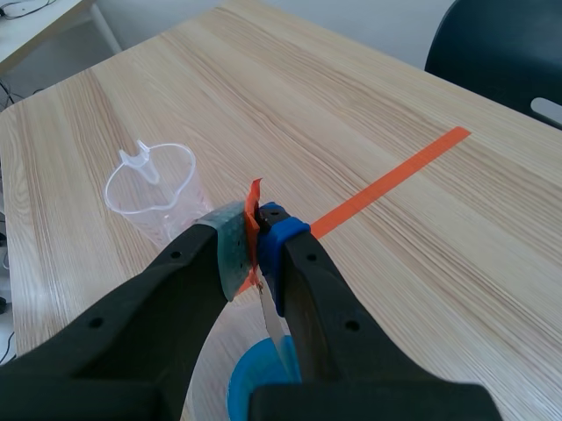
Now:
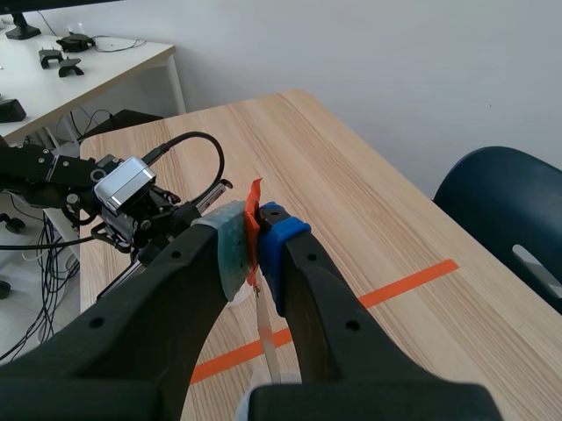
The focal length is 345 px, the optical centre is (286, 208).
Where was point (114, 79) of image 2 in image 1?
[30, 42]
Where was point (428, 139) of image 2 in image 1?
[405, 23]
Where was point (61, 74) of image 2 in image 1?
out of view
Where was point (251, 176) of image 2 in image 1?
[197, 99]
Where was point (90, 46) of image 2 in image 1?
[0, 17]
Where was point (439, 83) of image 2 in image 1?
out of view
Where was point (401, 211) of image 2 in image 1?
[385, 89]
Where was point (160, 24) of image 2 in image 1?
out of view
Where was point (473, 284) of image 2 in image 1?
[494, 147]
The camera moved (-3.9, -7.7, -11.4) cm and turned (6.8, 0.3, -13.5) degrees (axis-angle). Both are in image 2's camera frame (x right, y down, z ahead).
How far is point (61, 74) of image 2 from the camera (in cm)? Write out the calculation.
Same point in image 1: out of view, so can't triangulate
Depth ≈ 111.7 cm
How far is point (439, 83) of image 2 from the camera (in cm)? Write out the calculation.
Same point in image 1: out of view, so can't triangulate
Depth ≈ 90.2 cm
